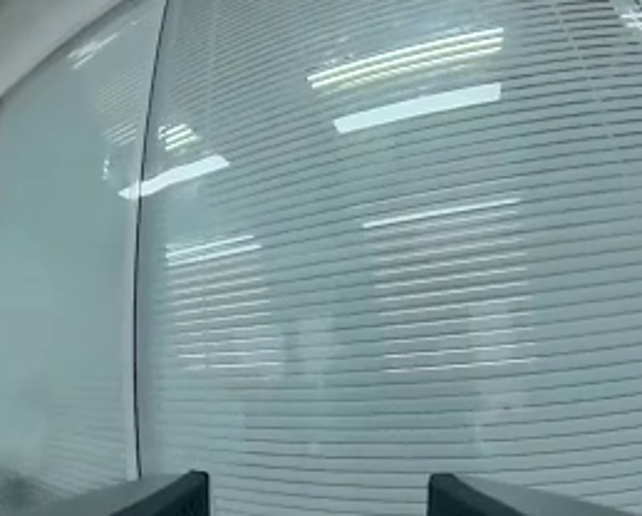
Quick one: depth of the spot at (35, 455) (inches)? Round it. about 28 inches
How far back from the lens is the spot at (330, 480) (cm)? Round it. about 48 centimetres
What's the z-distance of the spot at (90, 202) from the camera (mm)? about 784 millimetres
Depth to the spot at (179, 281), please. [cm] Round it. about 64 centimetres
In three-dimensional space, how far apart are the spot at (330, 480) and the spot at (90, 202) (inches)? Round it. about 30 inches
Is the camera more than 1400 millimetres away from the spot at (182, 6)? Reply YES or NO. NO
